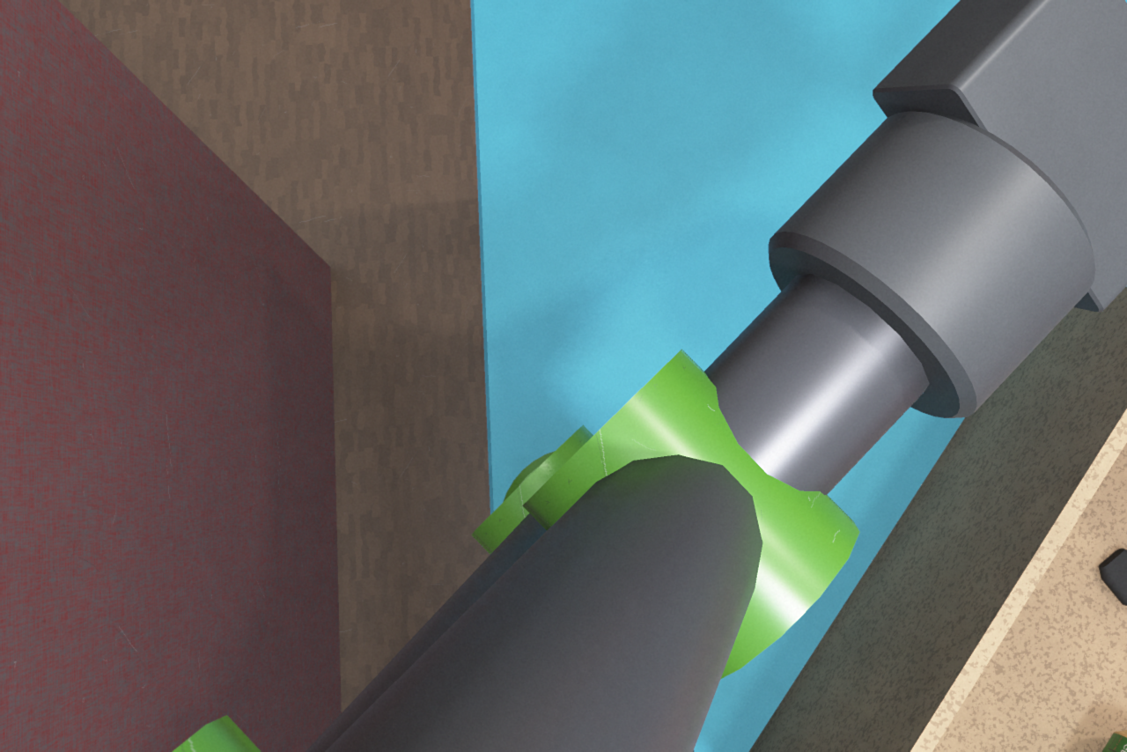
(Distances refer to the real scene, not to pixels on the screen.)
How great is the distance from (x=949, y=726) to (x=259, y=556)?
2.131 feet

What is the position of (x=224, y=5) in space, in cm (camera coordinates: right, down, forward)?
(-46.0, -50.1, 140.9)

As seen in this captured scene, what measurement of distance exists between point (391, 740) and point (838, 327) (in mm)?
177

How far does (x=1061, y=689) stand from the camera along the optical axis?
1.837 feet

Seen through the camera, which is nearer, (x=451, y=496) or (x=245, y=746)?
(x=245, y=746)

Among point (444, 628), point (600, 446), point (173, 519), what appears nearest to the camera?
point (444, 628)

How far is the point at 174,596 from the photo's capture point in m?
0.756

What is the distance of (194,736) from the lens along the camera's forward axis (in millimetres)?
94

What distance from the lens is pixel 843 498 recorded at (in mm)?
571

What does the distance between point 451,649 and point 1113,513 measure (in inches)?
20.50

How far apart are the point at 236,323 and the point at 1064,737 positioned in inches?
28.44

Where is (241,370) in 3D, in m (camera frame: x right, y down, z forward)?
(-0.294, -0.005, 0.949)

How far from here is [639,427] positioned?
0.260 m

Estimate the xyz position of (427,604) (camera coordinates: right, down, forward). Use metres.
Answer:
(-0.174, 0.293, 1.333)

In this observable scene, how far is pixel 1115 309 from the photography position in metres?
0.479

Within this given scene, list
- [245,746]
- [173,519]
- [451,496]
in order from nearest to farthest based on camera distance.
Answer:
[245,746]
[173,519]
[451,496]

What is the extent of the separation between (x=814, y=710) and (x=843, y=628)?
5.3cm

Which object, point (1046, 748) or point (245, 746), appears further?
point (1046, 748)

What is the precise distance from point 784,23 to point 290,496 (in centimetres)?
73.6

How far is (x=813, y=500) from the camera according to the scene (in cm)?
27.1

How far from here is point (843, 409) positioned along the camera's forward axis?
0.269 m

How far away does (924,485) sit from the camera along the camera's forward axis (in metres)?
0.567
